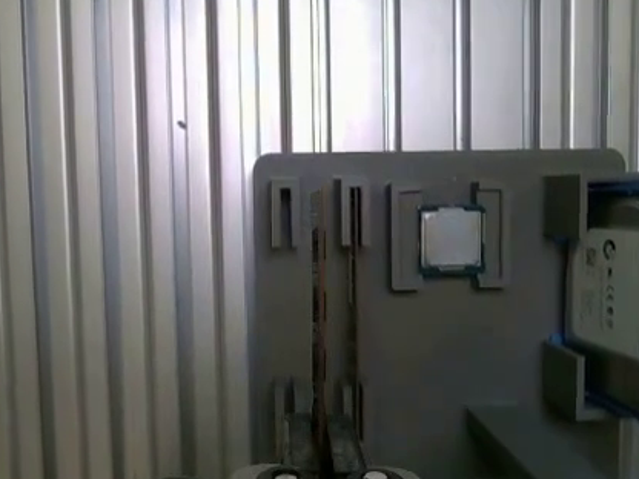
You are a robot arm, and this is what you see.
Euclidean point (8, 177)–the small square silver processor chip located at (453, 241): 245 millimeters
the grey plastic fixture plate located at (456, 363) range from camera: 346 millimeters
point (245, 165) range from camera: 334 millimeters
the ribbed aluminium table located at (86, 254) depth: 328 millimeters
